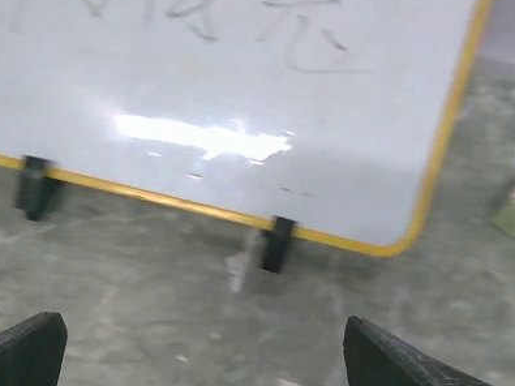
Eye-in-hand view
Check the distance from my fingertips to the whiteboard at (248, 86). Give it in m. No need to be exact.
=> ~0.18 meters
